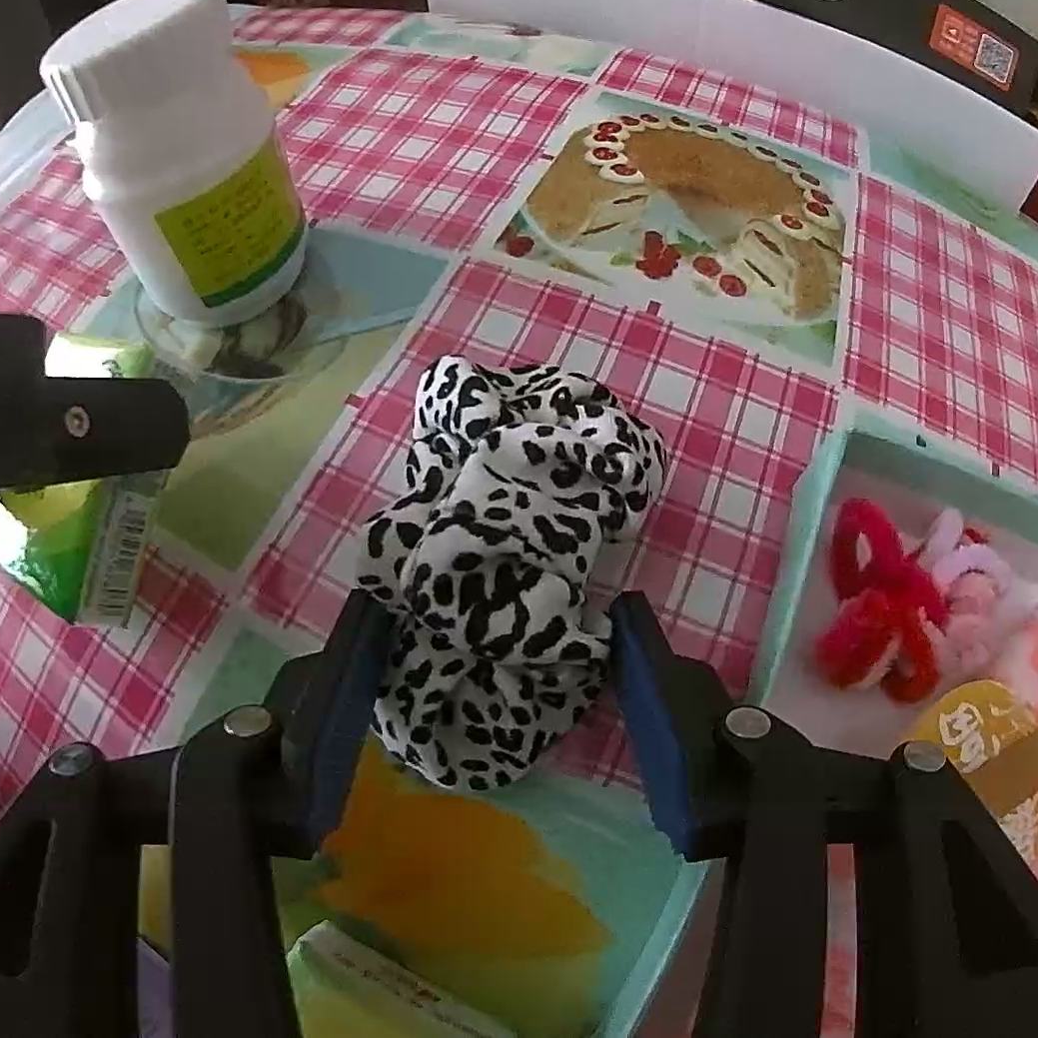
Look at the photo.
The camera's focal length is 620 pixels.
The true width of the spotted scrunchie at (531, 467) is 4.5 cm.
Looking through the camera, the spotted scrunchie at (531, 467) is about 11.5 cm away.
